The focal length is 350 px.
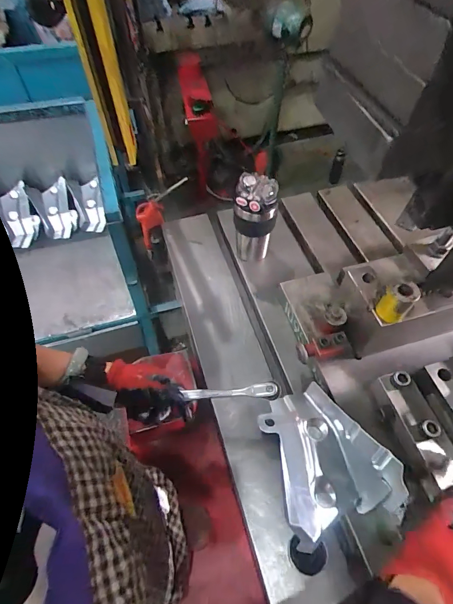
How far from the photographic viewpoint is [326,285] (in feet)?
2.190

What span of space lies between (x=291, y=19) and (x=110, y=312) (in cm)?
113.1

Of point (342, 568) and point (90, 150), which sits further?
point (90, 150)

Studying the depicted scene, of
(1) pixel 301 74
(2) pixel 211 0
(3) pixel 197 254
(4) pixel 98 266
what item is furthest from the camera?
(1) pixel 301 74

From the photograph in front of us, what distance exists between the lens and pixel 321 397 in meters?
0.545

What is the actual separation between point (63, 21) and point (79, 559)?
182.9 cm

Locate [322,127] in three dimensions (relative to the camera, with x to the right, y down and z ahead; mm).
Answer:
(557, -1015, 2014)

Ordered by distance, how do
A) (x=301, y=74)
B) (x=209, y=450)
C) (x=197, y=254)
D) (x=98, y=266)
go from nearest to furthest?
(x=209, y=450)
(x=197, y=254)
(x=98, y=266)
(x=301, y=74)

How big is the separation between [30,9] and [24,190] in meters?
1.059

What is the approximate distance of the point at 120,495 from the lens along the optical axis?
0.914ft

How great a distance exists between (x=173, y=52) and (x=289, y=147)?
3.090 feet

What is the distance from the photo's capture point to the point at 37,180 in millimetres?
1162

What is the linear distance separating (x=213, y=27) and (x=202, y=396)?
151.5 centimetres

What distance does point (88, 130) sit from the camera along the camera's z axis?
1049mm

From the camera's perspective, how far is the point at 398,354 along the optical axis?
586 millimetres

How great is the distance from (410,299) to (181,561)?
0.460m

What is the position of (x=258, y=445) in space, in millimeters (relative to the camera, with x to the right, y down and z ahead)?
(51, 226, 545)

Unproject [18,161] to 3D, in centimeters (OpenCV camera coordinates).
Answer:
(-67.4, -45.5, 112.4)

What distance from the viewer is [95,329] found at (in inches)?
40.64

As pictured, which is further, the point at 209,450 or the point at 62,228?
the point at 62,228

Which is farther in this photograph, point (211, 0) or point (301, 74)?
point (301, 74)

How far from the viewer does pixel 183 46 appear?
1477mm

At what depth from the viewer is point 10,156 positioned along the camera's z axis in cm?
111.1
